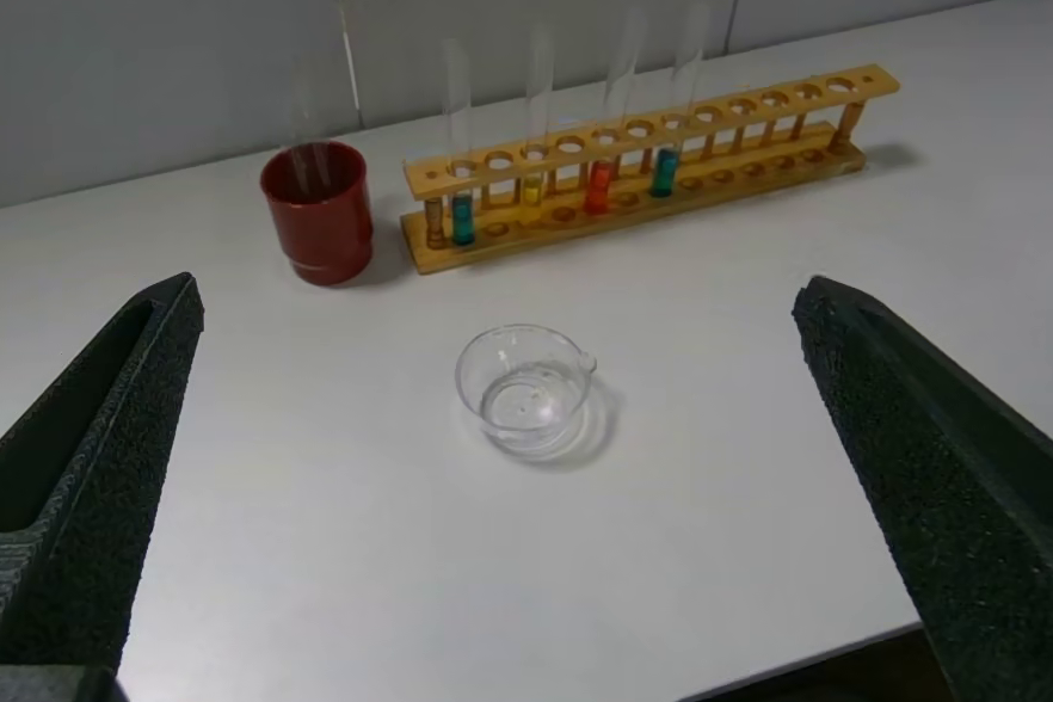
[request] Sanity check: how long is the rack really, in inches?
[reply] I'd say 15.7 inches.
